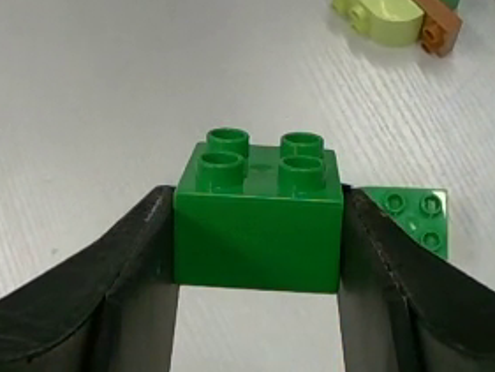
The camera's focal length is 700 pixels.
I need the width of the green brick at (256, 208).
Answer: 0.030 metres
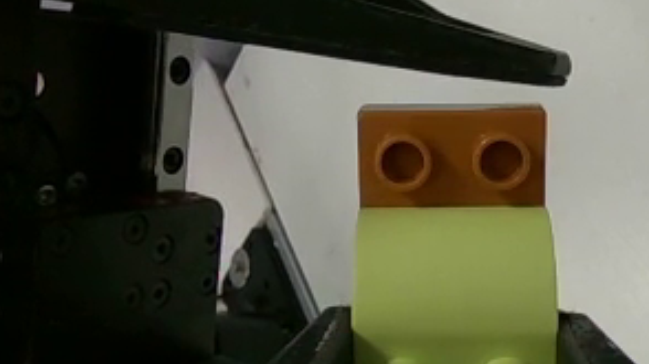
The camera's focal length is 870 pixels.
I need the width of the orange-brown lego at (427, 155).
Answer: 0.016 metres
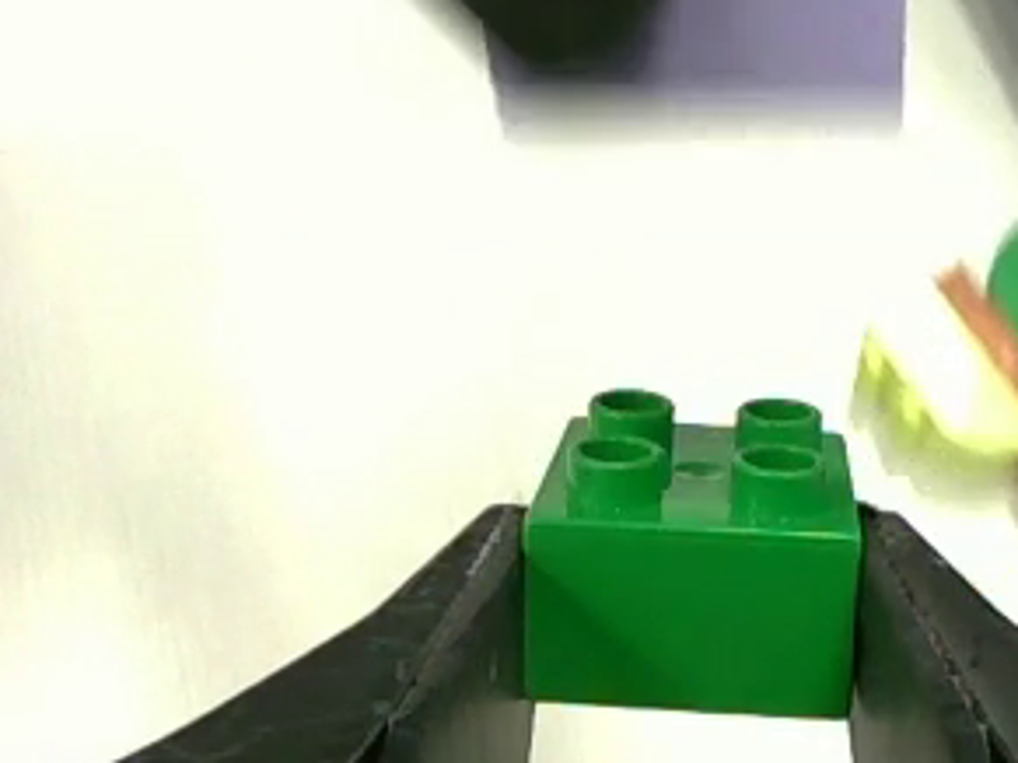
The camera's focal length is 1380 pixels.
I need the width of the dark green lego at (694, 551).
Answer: 0.031 metres
